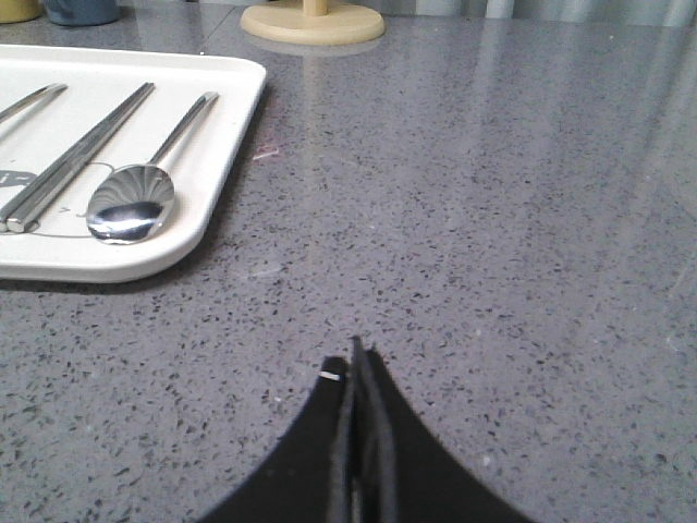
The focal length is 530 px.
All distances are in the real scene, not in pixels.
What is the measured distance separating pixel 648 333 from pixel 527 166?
13.8 centimetres

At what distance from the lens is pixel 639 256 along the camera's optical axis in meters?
0.244

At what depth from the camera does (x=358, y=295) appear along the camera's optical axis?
0.213 meters

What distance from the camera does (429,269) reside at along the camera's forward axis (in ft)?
0.752

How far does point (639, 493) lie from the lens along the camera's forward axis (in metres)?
0.150

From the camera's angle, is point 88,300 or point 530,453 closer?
point 530,453

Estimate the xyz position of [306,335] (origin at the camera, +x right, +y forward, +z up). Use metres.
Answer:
(-0.014, 0.194, -0.031)

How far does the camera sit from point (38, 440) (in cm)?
15.5

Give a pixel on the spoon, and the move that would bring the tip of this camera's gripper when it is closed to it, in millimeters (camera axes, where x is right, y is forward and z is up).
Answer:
(134, 203), offset (-98, 127, 53)

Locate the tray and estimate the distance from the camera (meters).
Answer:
(223, 163), 0.270 meters

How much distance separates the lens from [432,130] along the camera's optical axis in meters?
0.354

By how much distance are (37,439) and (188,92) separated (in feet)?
0.930

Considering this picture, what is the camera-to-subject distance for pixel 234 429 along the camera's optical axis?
16.1 cm

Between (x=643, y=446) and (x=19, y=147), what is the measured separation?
32.6 cm

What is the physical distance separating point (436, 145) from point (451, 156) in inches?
0.66

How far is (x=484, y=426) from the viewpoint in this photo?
16.6 centimetres

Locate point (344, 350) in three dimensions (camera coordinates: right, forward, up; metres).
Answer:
(0.000, 0.189, -0.036)

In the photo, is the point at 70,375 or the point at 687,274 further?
the point at 687,274

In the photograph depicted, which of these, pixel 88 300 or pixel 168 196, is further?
pixel 168 196
